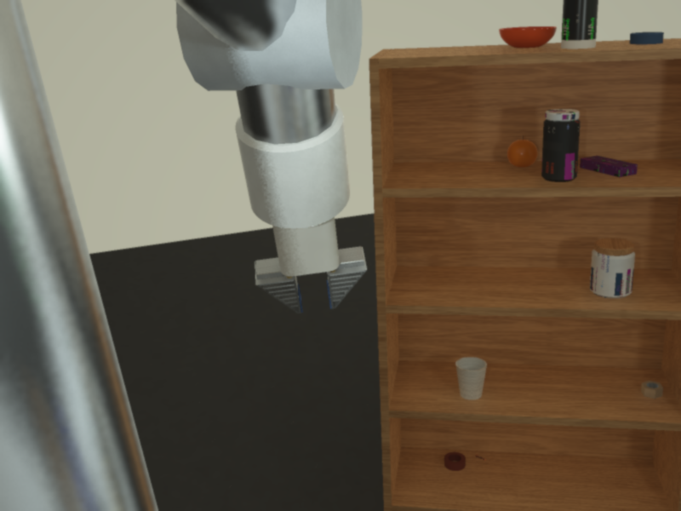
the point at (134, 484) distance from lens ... 1 foot
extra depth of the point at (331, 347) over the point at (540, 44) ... 5 feet
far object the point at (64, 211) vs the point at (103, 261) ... The point at (103, 261)
